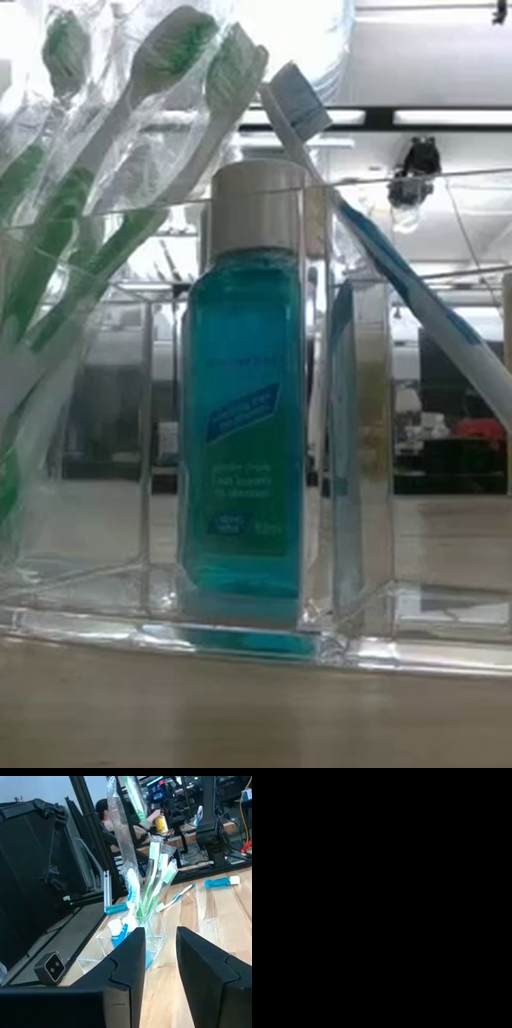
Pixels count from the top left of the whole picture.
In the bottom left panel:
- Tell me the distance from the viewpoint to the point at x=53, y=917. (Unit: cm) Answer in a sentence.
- Along the camera's viewing axis, the point at x=53, y=917 is 345.3 centimeters out.
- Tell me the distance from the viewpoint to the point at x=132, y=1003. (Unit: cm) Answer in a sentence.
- Along the camera's viewing axis, the point at x=132, y=1003 is 6.0 centimeters out.
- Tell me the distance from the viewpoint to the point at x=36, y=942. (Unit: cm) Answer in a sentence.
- Along the camera's viewing axis, the point at x=36, y=942 is 303.6 centimeters out.
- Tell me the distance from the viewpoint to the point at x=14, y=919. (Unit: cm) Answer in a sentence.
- Along the camera's viewing axis, the point at x=14, y=919 is 279.0 centimeters out.
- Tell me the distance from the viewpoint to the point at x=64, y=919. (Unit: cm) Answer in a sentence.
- Along the camera's viewing axis, the point at x=64, y=919 is 361.3 centimeters out.
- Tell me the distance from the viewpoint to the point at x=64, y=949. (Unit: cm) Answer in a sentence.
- Along the camera's viewing axis, the point at x=64, y=949 is 259.9 centimeters out.
